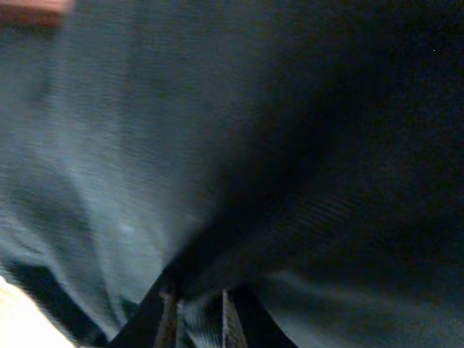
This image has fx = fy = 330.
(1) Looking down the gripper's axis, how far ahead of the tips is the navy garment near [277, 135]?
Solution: 2.0 cm.
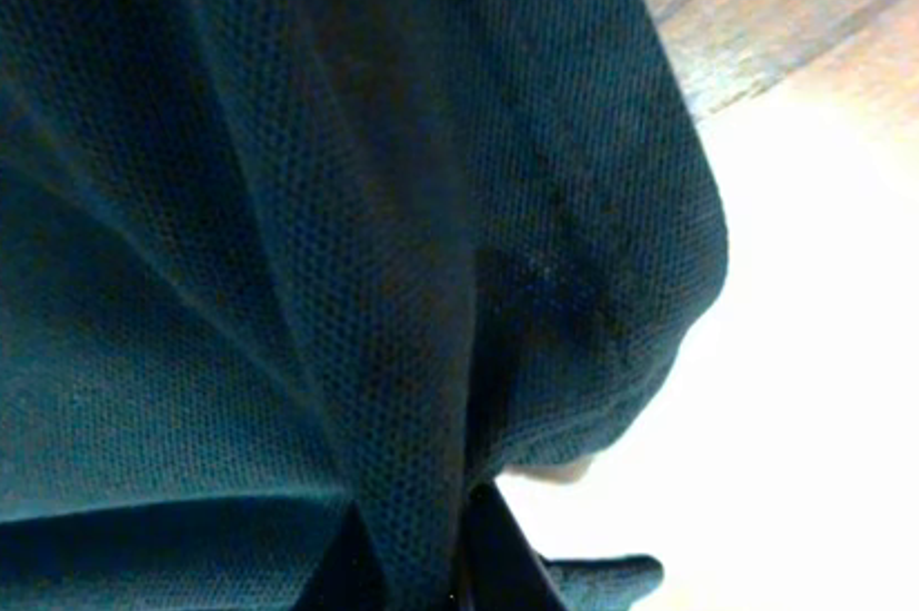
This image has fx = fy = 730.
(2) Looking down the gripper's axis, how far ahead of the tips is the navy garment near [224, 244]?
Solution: 2.0 cm.
